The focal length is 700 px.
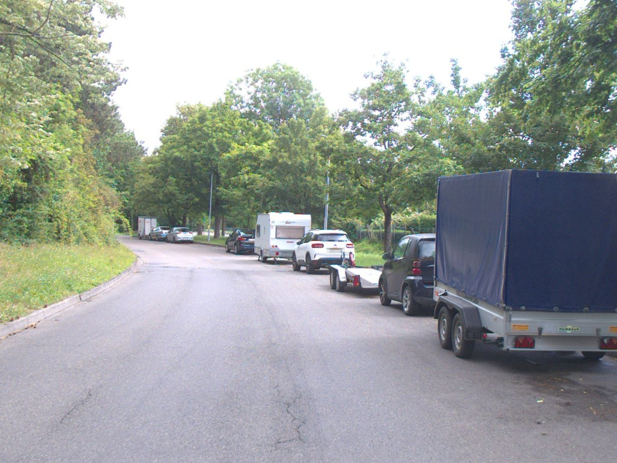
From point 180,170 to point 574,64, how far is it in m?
57.0

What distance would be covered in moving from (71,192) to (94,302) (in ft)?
40.3

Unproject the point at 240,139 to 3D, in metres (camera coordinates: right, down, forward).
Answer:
(-6.24, -8.07, 64.32)

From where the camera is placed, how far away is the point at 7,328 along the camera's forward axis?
412 inches

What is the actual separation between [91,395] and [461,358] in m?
4.65

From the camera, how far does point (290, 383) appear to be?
24.1 ft

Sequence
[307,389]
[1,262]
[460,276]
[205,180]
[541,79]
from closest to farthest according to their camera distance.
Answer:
[307,389]
[460,276]
[541,79]
[1,262]
[205,180]

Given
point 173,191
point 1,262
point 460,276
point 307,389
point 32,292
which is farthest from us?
point 173,191

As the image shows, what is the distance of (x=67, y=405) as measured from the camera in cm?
641

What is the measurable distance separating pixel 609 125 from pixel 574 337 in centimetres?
473

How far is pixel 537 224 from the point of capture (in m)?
7.94

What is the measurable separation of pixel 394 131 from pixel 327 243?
8489 millimetres

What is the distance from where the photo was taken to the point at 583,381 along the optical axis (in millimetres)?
7602

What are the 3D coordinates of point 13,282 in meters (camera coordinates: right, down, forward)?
(-6.12, 1.01, 14.49)

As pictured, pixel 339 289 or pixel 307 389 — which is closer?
pixel 307 389

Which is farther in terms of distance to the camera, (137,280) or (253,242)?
(253,242)

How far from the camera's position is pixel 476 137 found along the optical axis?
18257 millimetres

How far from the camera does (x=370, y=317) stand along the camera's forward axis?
1307 cm

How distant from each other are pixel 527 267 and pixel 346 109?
21457 millimetres

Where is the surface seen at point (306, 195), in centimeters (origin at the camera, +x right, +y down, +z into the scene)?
(-13, -231, 4629)

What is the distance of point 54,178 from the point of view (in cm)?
2258

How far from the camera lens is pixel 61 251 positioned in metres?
23.4
